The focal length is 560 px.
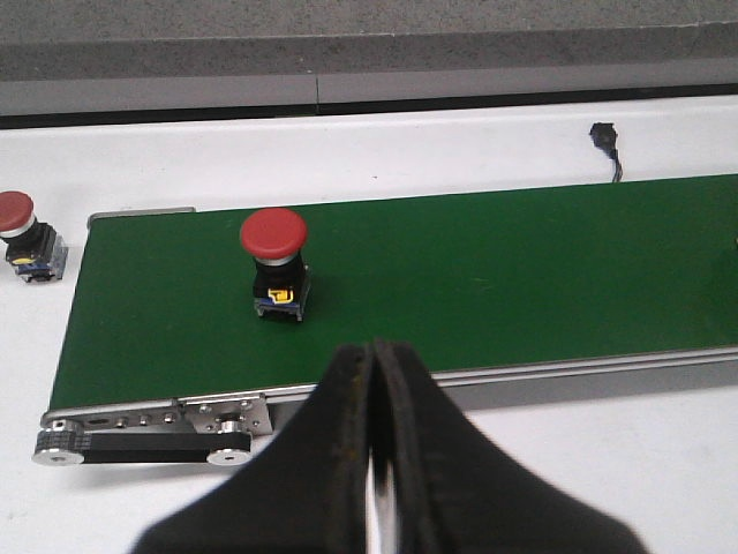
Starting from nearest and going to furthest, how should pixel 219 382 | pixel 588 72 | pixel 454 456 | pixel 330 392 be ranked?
1. pixel 454 456
2. pixel 330 392
3. pixel 219 382
4. pixel 588 72

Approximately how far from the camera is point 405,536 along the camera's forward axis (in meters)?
0.07

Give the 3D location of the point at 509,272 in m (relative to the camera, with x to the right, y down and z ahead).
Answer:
(0.099, 0.015, 0.401)

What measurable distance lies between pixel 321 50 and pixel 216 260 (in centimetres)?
23.9

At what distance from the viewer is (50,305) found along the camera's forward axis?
45.6 cm

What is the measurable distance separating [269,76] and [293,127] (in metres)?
0.06

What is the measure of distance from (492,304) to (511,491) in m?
0.33

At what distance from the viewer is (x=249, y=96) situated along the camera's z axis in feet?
1.89

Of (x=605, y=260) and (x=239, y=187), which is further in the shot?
(x=239, y=187)

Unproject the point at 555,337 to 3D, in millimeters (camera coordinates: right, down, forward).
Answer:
(121, 56, 372)

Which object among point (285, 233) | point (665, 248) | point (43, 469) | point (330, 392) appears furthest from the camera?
point (665, 248)

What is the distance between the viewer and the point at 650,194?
0.45 m

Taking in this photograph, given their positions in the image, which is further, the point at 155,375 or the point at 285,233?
the point at 155,375

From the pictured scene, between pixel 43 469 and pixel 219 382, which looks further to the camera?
pixel 43 469

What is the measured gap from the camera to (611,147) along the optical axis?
0.57 meters

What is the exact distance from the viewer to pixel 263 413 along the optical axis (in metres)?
0.37

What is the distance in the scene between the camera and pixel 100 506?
0.37 metres

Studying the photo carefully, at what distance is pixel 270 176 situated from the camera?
54.3 cm

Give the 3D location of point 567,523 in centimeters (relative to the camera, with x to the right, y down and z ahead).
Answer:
(2.1, 2.9, 6.0)

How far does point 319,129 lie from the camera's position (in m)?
0.58

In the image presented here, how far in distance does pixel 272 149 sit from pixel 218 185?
2.64 inches

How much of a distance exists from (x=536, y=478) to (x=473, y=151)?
20.61 inches

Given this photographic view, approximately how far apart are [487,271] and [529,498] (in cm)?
34.3
